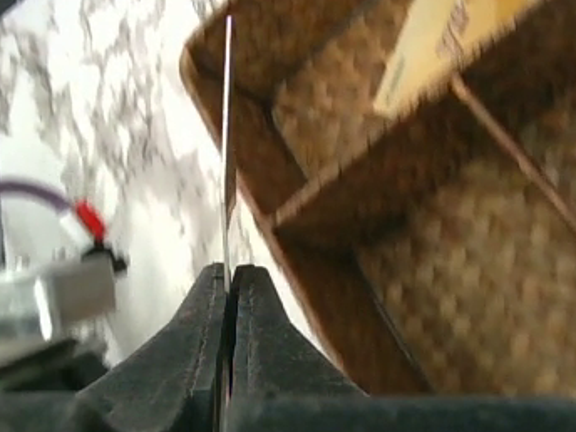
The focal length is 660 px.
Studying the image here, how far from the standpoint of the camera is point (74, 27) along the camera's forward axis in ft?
1.620

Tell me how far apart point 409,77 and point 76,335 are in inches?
8.09

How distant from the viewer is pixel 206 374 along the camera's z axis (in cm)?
8.5

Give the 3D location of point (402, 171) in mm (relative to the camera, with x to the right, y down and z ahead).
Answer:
(49, -19, 282)

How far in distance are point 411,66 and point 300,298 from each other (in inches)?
5.31

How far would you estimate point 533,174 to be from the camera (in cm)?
23.0

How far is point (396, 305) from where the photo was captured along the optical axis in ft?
1.034

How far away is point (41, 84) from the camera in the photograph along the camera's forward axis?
503 millimetres

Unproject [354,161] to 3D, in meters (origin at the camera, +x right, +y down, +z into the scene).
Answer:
(0.025, -0.021, 0.254)

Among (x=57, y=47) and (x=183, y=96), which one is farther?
(x=57, y=47)

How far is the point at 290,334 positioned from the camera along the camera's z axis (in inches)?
3.96

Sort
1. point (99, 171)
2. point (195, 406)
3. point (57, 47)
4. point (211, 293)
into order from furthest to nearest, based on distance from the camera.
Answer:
point (57, 47) > point (99, 171) > point (211, 293) > point (195, 406)

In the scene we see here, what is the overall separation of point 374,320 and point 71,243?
0.239 m

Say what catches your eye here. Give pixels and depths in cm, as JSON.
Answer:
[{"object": "brown woven basket", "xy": [514, 292], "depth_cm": 28.7}, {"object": "tan-orange cards", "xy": [456, 14], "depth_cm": 31.5}]

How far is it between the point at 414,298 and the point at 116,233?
208 mm

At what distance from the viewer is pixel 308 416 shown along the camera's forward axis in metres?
0.033

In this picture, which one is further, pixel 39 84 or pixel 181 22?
pixel 39 84

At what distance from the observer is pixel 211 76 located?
1.058 ft
